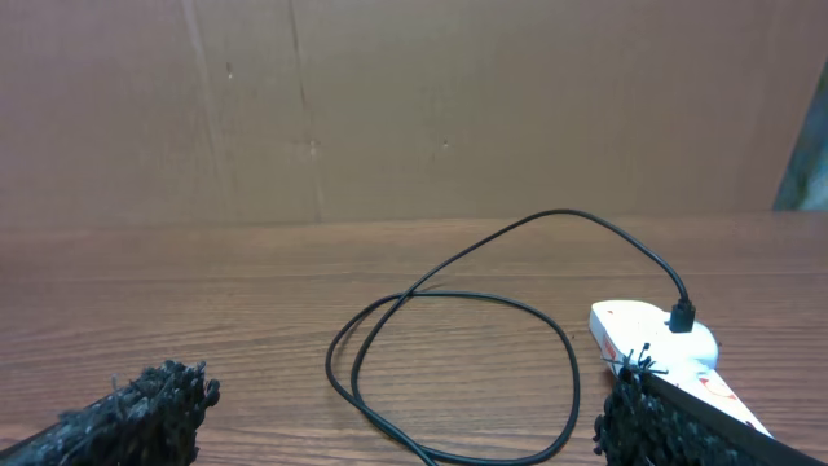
<question>To get the white power strip located at (628, 322) out of the picture by the longest sideways route, do I slide it right or left? Answer in JSON.</question>
<answer>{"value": "left"}</answer>
<question>Is less or more of the black plug located at (682, 315) found on the photo's right half than on its left half? Answer in JSON.</question>
<answer>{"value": "more"}</answer>
